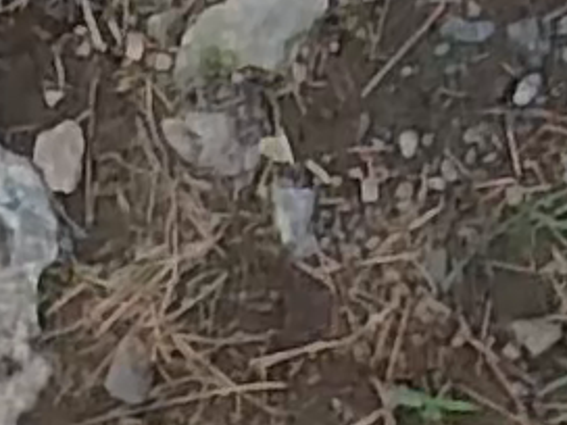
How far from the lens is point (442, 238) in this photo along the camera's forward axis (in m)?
0.696

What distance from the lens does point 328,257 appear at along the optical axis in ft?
2.287

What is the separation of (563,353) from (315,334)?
0.126 metres

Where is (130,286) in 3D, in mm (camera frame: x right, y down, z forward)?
(-80, 39, 696)

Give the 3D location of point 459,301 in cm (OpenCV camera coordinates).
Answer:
(9.0, 4.5, 69.7)

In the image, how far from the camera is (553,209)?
0.693m

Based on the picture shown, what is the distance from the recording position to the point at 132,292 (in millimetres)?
696

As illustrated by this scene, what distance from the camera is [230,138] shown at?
693mm

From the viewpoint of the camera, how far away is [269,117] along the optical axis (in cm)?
69.3

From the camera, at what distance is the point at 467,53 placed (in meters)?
0.692

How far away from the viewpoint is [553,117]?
2.270 ft

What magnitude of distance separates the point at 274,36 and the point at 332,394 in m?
0.187

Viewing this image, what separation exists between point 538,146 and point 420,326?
0.110 metres

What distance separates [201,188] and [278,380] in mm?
107

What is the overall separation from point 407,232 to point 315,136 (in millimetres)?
68

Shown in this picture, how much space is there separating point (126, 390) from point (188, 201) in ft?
0.340

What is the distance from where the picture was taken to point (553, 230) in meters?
0.695

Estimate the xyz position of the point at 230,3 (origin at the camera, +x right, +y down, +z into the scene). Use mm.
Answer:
(-28, -110, 698)
